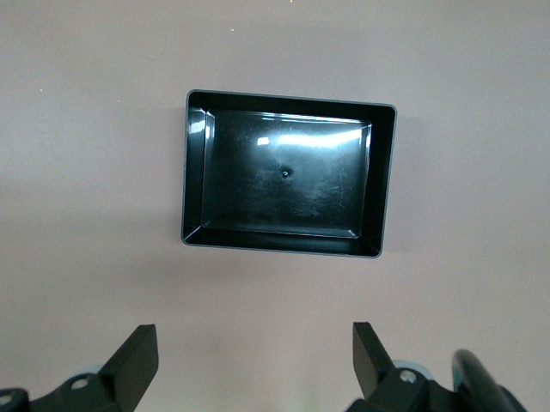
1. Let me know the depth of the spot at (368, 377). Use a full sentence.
The camera sees the spot at (368, 377) at a depth of 12.4 cm.
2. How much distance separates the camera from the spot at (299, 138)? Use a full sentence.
From the look of it, the spot at (299, 138) is 60.6 cm from the camera.
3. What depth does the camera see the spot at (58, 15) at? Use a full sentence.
From the lens, the spot at (58, 15) is about 58.1 cm away.
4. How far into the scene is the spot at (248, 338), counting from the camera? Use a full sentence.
The camera sees the spot at (248, 338) at a depth of 65.6 cm.
